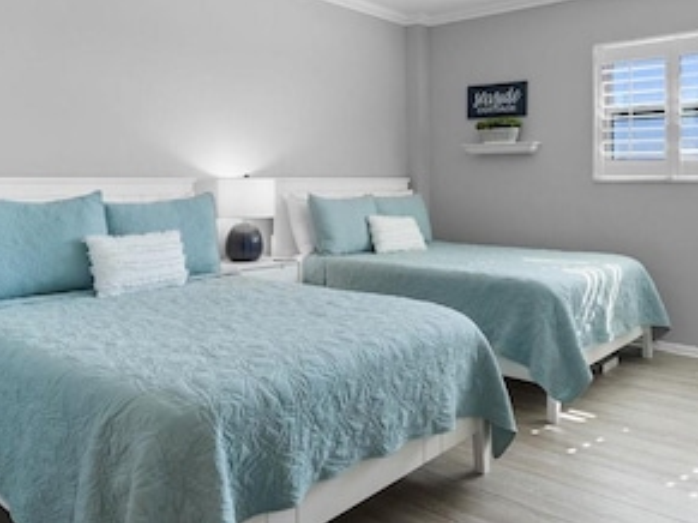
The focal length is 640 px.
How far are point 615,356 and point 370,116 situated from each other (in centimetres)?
257

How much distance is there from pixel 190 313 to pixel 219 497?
1.04 m

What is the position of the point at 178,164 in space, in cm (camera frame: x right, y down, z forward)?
(-100, -60, 389)

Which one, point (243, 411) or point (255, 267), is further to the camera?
point (255, 267)

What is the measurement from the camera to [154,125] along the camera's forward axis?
376 centimetres

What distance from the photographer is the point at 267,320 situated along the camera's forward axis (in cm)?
232

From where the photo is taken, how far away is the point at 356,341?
80.5 inches

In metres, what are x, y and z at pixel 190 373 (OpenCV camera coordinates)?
(-0.40, 0.28, 1.76)

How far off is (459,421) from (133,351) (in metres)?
1.19

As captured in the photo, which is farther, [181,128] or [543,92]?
[543,92]

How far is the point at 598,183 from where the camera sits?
438 centimetres

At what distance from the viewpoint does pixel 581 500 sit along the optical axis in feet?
7.79

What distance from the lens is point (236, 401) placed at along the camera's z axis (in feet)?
5.45

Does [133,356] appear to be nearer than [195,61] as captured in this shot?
Yes

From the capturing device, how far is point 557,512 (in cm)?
231

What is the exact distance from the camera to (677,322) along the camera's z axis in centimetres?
410

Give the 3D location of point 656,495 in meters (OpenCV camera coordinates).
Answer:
(1.13, 0.84, 2.38)

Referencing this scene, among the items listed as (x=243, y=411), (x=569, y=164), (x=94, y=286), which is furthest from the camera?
(x=569, y=164)

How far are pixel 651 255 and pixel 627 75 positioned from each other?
4.12ft

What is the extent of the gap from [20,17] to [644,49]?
3746mm

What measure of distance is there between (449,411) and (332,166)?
2.89 m

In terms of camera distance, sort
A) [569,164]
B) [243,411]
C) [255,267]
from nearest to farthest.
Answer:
[243,411] < [255,267] < [569,164]

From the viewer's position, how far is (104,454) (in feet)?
5.27
